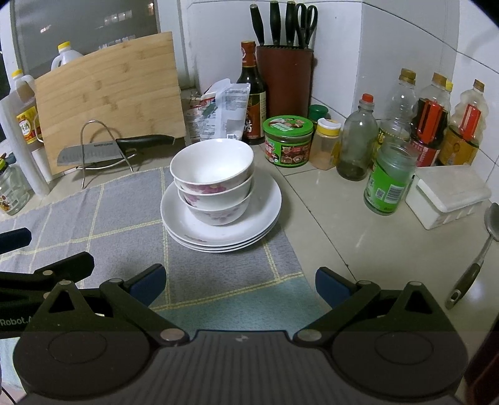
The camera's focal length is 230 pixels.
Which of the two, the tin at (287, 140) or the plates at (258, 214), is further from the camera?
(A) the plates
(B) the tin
B
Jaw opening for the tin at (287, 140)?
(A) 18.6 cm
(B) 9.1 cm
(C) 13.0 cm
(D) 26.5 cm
B
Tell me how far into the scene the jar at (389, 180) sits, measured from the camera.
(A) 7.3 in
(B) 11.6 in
B
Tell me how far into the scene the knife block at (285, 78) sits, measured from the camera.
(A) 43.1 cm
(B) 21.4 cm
A
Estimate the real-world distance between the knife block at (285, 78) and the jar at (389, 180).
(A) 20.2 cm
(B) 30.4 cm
B
